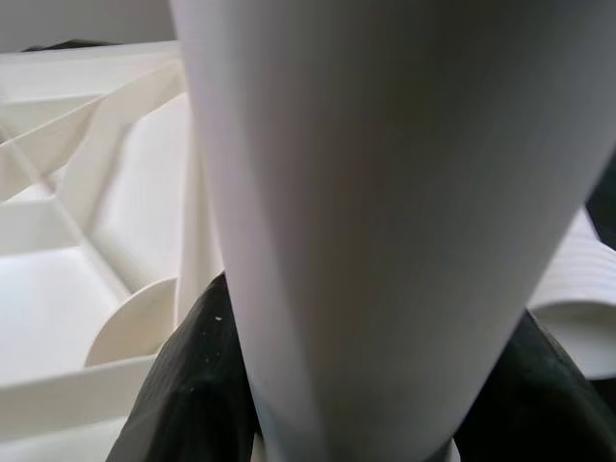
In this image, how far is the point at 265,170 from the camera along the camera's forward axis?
51mm

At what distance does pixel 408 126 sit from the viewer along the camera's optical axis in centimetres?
4.3

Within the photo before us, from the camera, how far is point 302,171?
0.159 feet

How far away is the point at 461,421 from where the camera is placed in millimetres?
62

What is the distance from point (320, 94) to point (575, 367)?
0.190 ft

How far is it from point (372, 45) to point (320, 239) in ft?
0.079

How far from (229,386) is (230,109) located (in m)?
0.040

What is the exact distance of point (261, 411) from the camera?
6.3 centimetres

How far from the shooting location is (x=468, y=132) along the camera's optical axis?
1.71 inches

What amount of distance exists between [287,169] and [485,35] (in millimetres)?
26

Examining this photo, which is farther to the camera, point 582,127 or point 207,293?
point 207,293

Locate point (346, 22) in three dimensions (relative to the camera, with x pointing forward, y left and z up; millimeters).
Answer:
(39, -4, 21)

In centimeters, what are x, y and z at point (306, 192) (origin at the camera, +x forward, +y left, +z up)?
(5.0, 0.0, 0.4)

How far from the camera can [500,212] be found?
49mm

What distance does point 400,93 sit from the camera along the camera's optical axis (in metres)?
0.042

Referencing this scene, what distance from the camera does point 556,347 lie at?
6.3 cm

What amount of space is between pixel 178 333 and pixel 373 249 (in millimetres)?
37

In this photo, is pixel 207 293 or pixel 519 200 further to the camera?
pixel 207 293

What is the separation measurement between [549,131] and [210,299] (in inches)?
2.21

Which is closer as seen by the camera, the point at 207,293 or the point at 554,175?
the point at 554,175

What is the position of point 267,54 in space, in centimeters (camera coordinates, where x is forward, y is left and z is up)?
(4.3, 0.5, 1.9)
